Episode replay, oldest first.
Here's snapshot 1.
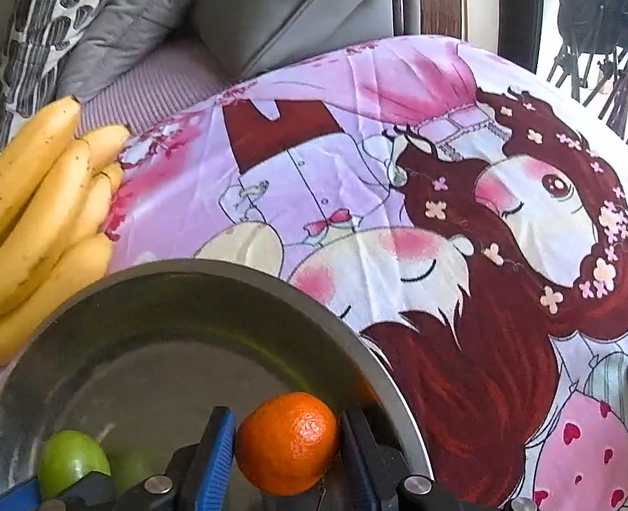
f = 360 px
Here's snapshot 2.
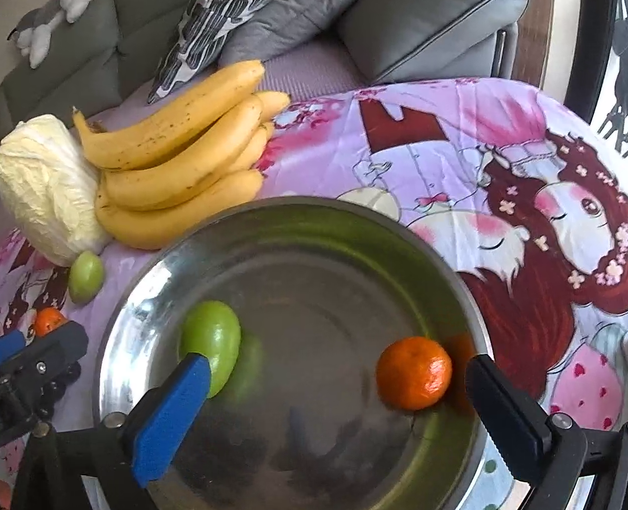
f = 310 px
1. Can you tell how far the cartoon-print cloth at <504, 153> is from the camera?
~23.3 centimetres
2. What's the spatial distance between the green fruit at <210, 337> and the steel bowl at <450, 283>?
~13.2 centimetres
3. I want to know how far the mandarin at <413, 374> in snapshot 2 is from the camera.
~12.5 centimetres
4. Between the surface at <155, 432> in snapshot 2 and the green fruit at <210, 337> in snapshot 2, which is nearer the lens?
the surface at <155, 432> in snapshot 2
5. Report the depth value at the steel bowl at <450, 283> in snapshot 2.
~14.7 centimetres
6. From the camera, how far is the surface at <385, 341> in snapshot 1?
~15.1 centimetres
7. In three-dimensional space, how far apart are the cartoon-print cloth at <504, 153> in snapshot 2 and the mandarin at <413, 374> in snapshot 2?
~22.6 centimetres
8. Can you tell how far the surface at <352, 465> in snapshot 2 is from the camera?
~13.2 centimetres
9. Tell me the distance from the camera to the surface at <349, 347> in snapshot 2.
~17.2 centimetres
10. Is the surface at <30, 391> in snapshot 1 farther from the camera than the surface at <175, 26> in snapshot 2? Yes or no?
no
